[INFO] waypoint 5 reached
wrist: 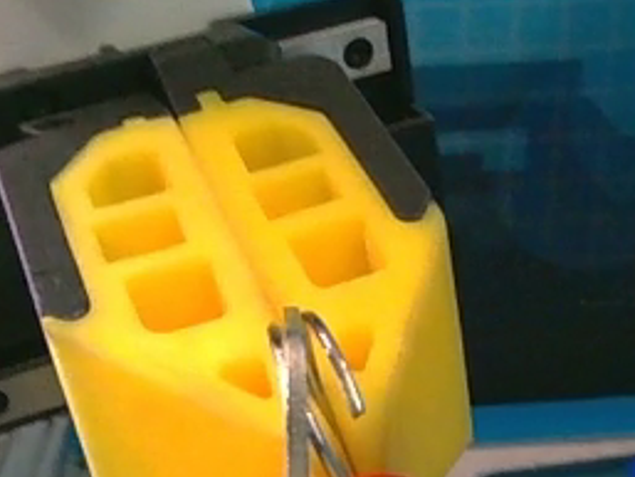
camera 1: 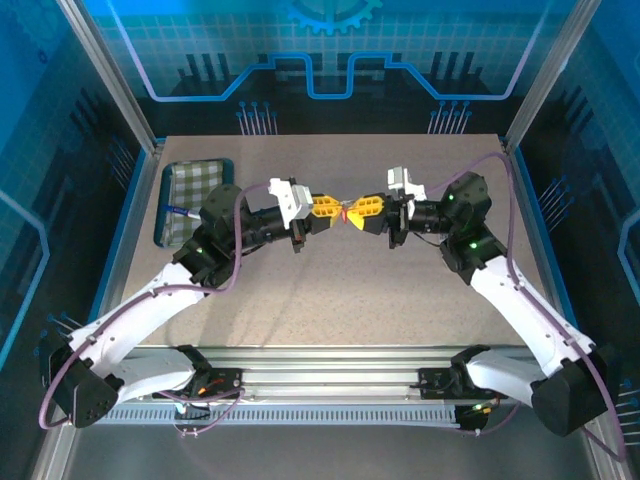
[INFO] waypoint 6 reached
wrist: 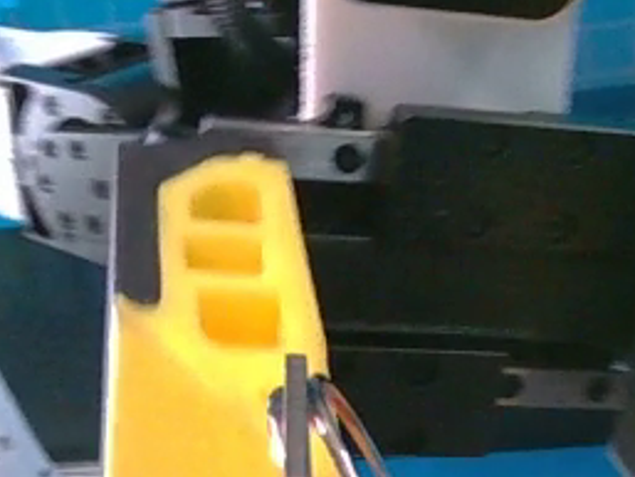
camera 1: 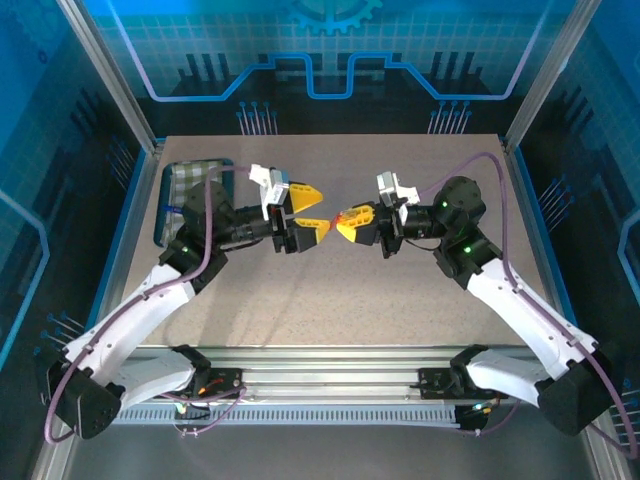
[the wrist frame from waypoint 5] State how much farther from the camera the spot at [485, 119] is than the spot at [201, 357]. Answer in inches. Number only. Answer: 25.5
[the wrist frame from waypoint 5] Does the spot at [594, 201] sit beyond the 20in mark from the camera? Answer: Yes
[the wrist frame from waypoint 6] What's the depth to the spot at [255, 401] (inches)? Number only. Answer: 4.2
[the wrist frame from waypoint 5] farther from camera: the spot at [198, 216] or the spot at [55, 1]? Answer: spot at [55, 1]
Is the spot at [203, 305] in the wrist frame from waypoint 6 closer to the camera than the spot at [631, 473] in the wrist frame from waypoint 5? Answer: Yes
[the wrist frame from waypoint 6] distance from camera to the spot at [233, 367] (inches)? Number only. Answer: 4.4
